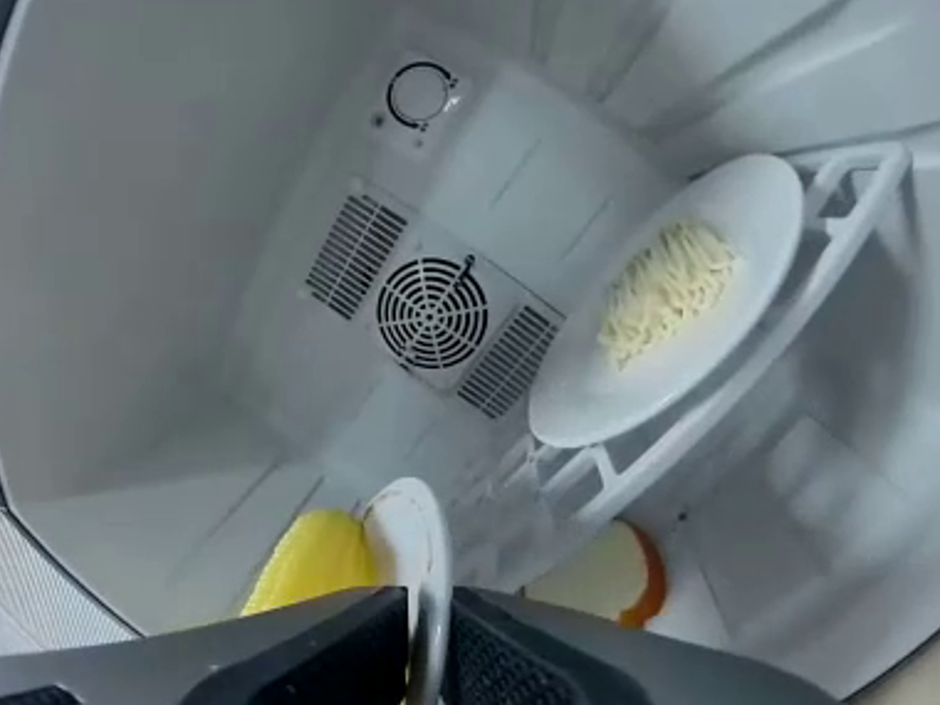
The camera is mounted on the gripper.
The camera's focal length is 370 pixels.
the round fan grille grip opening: 7.8 cm.
